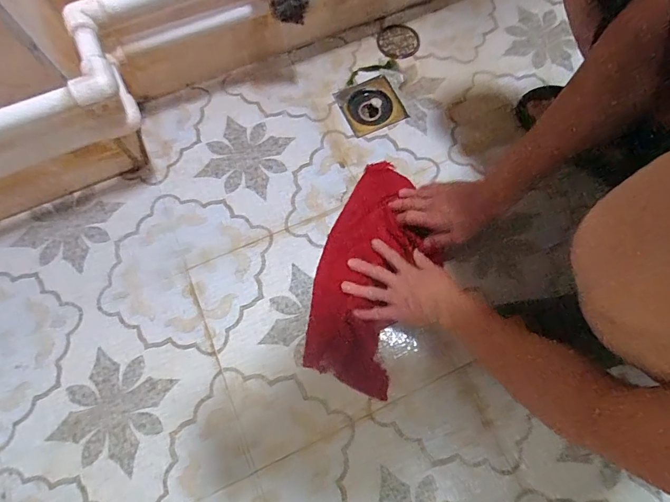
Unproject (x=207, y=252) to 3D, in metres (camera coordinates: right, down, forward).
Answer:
(-0.198, 0.002, 0.610)

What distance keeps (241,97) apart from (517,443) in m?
0.684

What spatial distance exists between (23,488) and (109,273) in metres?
0.286

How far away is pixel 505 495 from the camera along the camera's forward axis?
0.494 m

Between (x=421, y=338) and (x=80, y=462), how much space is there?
0.474 meters

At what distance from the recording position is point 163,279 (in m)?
0.591

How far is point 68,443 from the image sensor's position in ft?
1.680

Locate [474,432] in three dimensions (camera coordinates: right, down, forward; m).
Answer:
(0.184, 0.239, 0.520)

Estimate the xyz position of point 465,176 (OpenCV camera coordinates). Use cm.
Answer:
(21.2, -12.1, 63.9)

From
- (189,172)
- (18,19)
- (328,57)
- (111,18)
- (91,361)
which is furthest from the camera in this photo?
(328,57)

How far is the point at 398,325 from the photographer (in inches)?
21.89

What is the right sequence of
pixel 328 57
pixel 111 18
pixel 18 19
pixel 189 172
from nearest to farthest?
pixel 18 19 → pixel 111 18 → pixel 189 172 → pixel 328 57

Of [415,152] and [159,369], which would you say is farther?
[415,152]

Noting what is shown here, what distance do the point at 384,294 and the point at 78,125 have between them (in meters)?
0.454

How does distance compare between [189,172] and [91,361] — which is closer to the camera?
[91,361]

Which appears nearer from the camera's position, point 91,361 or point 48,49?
point 48,49

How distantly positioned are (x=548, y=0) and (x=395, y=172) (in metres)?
0.473

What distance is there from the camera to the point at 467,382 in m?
0.536

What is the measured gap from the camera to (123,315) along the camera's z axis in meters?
0.572

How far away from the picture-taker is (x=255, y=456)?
50.8 cm

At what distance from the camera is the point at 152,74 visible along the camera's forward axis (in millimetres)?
649

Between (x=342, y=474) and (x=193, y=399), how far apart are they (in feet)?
0.715

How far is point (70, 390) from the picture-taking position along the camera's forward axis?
0.536 m
